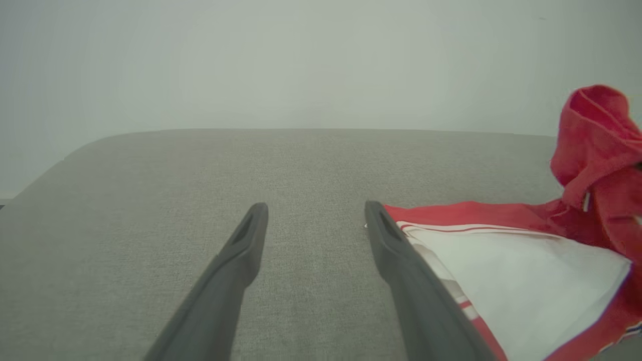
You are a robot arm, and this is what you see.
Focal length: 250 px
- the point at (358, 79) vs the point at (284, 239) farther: The point at (358, 79).
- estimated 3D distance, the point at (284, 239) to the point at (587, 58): 89.9 cm.
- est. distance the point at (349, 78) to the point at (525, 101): 50.2 cm.
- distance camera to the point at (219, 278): 6.8 cm.
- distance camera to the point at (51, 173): 30.5 cm.
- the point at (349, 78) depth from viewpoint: 56.9 cm.
